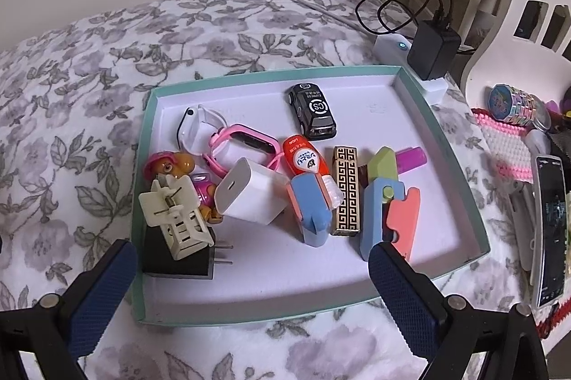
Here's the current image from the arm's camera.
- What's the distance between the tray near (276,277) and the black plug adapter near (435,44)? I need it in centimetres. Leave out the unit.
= 28.4
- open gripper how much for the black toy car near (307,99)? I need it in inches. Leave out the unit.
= 1.3
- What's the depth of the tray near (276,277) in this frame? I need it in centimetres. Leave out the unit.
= 20.3
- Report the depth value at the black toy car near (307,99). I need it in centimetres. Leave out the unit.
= 26.2
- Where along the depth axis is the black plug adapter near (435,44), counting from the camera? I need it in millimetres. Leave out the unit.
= 235
